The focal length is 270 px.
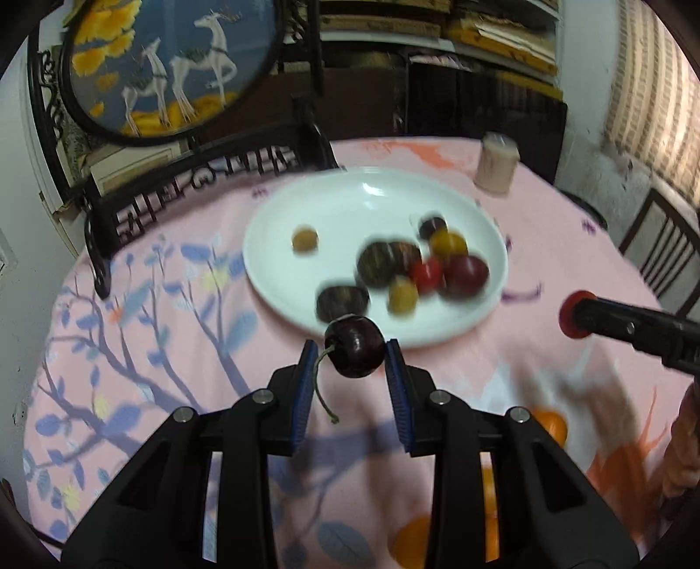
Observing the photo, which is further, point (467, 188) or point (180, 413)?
point (467, 188)

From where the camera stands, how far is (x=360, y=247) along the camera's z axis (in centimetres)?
27.8

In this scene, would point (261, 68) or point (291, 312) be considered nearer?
point (291, 312)

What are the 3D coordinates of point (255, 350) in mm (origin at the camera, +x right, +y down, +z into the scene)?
(-74, 57, 197)

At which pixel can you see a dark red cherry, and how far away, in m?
[355,346], 0.114 m

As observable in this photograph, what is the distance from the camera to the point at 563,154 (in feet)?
3.528

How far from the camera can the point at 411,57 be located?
87.2 cm

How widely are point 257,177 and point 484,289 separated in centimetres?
36.9

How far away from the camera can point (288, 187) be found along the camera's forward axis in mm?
303

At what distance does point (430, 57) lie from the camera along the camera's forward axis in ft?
2.780

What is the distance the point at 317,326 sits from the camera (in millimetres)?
175

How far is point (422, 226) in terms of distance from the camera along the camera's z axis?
272 millimetres

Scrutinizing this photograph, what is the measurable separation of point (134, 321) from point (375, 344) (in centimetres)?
25.3

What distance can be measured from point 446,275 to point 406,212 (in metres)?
0.135

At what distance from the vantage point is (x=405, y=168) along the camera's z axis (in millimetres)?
427

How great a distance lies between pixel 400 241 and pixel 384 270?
46 mm

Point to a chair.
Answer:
[665, 249]

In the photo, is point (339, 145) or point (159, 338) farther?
point (339, 145)

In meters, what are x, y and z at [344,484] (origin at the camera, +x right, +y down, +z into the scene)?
(-0.003, 0.129, 0.132)

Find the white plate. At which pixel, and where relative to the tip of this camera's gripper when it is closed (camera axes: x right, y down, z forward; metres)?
(350, 205), offset (0.001, -0.124, 0.196)
